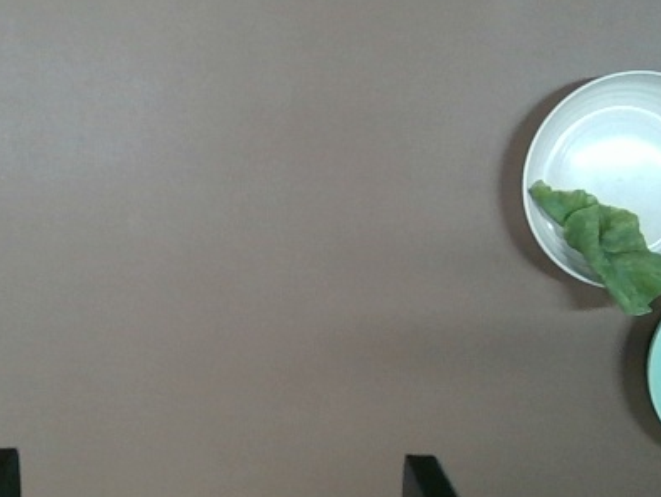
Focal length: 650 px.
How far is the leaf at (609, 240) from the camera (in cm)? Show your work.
True span ≈ 12.5 cm
Opposite edges: (564, 190), (658, 295)
Apparent span = √((658 − 564)² + (295 − 190)²) = 141 px
Depth = focal length × true span ÷ apparent span = 650 × 12.5 ÷ 141 = 57.6 cm
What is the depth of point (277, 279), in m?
0.623
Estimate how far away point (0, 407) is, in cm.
64.1
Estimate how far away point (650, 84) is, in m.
0.584
